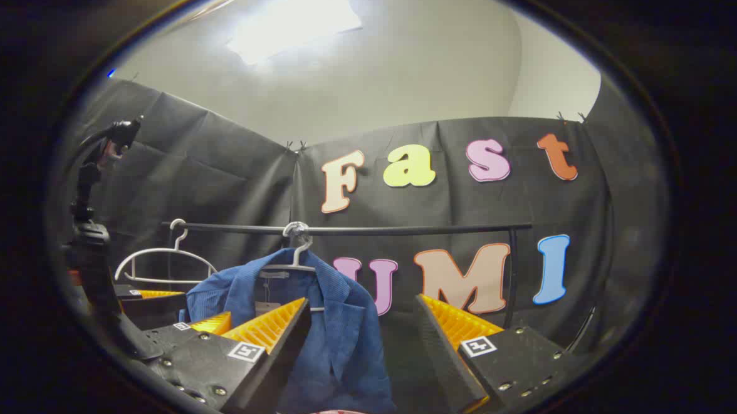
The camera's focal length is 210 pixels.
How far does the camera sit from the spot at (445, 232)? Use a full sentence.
Relative to the camera, the spot at (445, 232) sits at a depth of 364 mm.
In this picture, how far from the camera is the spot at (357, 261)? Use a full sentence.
The spot at (357, 261) sits 819 mm from the camera.
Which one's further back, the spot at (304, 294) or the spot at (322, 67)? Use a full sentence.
Between the spot at (304, 294) and the spot at (322, 67), the greater distance from the camera belongs to the spot at (322, 67).
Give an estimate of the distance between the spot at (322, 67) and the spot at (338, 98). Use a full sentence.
The direct distance between the spot at (322, 67) and the spot at (338, 98) works out to 379 mm.
